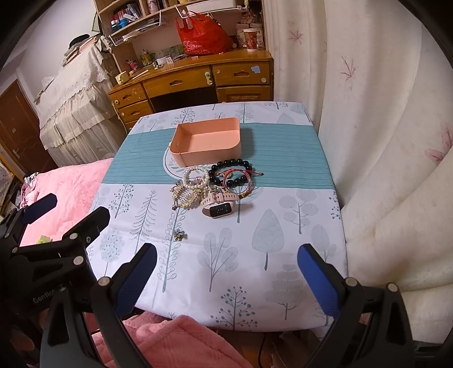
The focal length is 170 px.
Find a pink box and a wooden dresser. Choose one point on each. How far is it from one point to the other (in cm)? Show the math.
Pink box: at (206, 141), depth ≈ 46.6 cm
Wooden dresser: at (236, 76), depth ≈ 83.6 cm
Difference across the image ≈ 55.4 cm
Depth difference = 83.6 − 46.6 = 37.0 cm
Total distance = √(difference across the image² + depth difference²) = √(55.4² + 37.0²) = 66.6 cm
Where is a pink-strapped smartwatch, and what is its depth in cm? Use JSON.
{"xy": [225, 201], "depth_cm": 31.2}
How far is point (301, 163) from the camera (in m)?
0.383
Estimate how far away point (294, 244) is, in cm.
29.1
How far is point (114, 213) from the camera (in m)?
0.387
